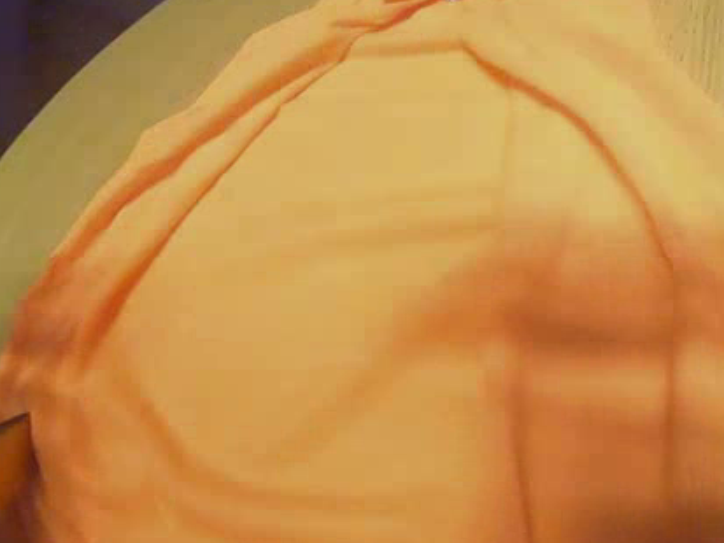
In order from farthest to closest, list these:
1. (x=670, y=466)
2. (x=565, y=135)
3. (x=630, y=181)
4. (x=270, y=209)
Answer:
(x=270, y=209), (x=565, y=135), (x=630, y=181), (x=670, y=466)

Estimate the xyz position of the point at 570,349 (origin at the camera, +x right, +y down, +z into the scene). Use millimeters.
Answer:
(52, 22, 133)

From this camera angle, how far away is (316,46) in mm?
272

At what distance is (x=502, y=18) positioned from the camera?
237 millimetres

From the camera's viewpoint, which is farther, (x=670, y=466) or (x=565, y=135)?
(x=565, y=135)

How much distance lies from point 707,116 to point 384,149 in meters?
0.113

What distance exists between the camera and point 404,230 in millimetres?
179

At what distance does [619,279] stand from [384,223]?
3.09 inches

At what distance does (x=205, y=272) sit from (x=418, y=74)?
0.124m

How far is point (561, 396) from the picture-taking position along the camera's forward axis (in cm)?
12.8

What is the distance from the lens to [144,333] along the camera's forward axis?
20.5 cm

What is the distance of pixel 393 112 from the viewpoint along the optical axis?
22.3 centimetres

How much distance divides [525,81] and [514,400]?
5.33 inches

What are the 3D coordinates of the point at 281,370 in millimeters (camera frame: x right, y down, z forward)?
(-25, 31, 167)

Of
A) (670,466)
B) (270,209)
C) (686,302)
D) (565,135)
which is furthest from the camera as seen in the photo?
(270,209)

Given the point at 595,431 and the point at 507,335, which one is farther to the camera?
the point at 507,335

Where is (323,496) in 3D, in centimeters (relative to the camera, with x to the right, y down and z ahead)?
(-1.4, 6.4, 13.9)

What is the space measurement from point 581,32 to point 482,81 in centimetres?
4.6

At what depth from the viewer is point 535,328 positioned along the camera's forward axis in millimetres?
141

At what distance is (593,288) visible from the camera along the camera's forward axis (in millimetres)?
140

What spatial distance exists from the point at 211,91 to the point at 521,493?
0.273 meters

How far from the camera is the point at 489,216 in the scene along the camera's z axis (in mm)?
168
